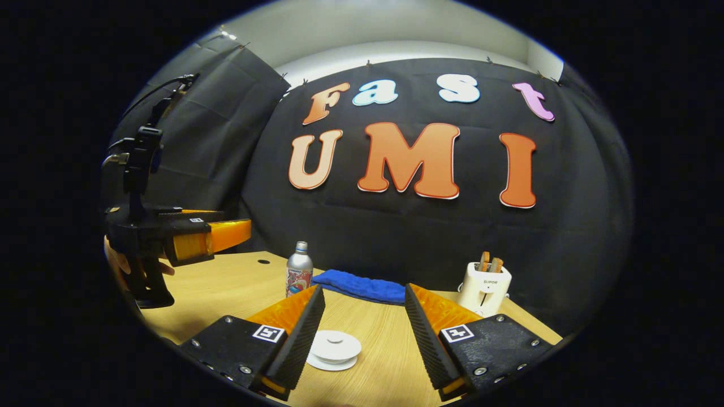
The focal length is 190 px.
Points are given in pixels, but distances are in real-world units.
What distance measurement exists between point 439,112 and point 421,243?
57.2cm

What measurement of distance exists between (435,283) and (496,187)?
424 millimetres

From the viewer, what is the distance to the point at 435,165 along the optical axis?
0.56 m

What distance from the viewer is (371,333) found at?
30.1 centimetres

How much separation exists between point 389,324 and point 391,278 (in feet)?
0.87

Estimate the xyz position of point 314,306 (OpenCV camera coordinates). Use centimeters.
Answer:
(-3.6, 8.1, 11.0)

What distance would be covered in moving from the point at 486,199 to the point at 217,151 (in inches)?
46.99

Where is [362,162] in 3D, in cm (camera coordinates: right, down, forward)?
(-0.5, -20.2, 68.1)

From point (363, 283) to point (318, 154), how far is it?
644 millimetres

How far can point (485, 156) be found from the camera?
0.48m

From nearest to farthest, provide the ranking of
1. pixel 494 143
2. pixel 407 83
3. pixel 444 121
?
pixel 494 143 → pixel 444 121 → pixel 407 83

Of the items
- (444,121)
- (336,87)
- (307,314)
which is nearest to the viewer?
(307,314)

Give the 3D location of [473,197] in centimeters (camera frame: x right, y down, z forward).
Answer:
(35.5, -3.9, 50.3)

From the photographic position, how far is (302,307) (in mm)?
102

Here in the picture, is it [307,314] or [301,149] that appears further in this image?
[301,149]

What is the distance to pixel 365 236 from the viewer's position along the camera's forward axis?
649 millimetres

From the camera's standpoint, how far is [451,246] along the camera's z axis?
53.1cm

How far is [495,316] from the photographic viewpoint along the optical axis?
0.199 feet

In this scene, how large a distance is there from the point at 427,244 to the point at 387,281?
0.668 ft

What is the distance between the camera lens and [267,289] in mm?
417

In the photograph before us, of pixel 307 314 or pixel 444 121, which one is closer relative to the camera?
pixel 307 314

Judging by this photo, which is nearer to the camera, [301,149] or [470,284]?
[470,284]

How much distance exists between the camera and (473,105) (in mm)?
508
